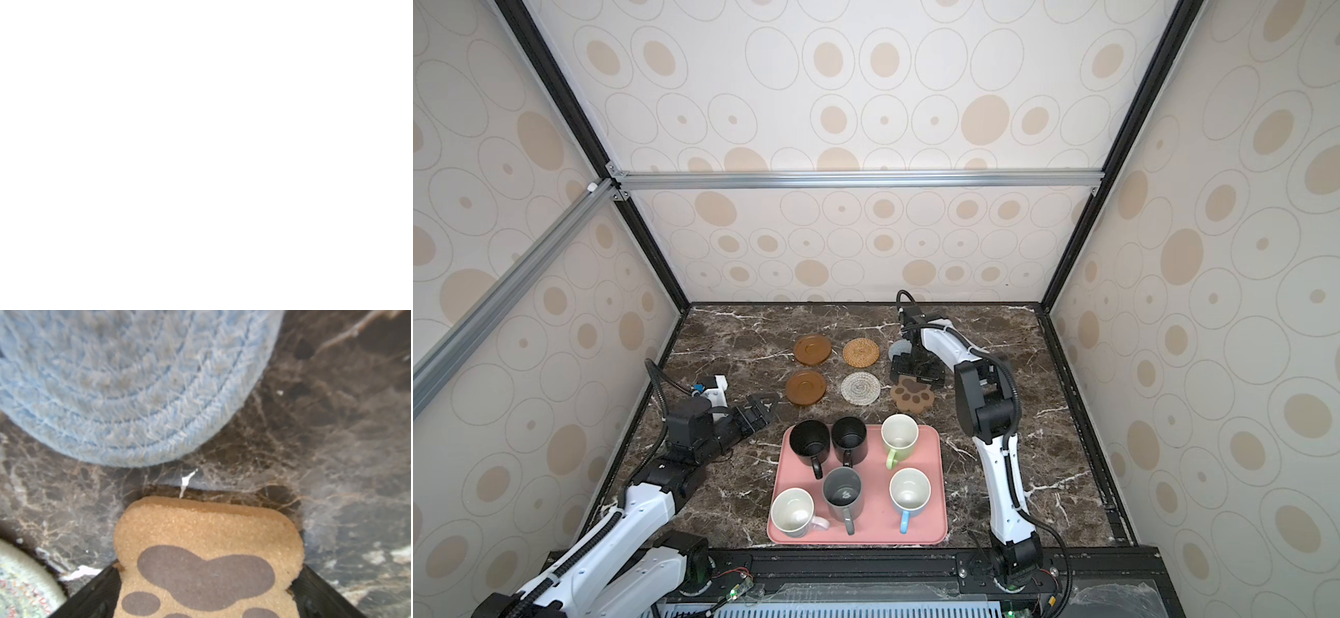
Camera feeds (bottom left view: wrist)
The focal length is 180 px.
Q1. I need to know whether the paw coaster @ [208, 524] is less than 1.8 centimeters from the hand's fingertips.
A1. No

